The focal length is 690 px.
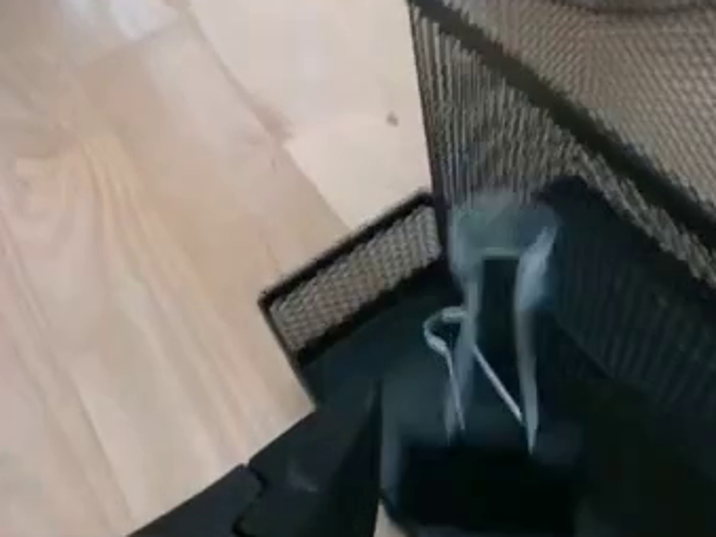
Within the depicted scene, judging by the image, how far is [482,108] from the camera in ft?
0.422

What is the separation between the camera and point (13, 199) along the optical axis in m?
0.252

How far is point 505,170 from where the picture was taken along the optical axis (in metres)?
0.138

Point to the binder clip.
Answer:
(486,307)

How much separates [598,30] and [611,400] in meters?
0.203

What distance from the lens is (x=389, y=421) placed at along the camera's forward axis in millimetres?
176

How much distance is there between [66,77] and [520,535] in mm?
246

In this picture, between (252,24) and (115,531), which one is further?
(252,24)

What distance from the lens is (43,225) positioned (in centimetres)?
24.2

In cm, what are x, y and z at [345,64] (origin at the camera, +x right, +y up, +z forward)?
(-0.4, 7.8, 26.4)

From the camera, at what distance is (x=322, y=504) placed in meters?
0.068

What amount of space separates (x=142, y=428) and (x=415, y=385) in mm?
77

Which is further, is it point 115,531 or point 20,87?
point 20,87

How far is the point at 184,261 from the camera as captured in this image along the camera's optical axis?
22.4 centimetres

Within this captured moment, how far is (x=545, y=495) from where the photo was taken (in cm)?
15.4

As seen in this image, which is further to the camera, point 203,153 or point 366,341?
point 203,153

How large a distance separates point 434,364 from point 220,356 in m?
0.063

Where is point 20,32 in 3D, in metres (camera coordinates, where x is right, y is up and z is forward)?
(-0.144, 0.101, 0.308)
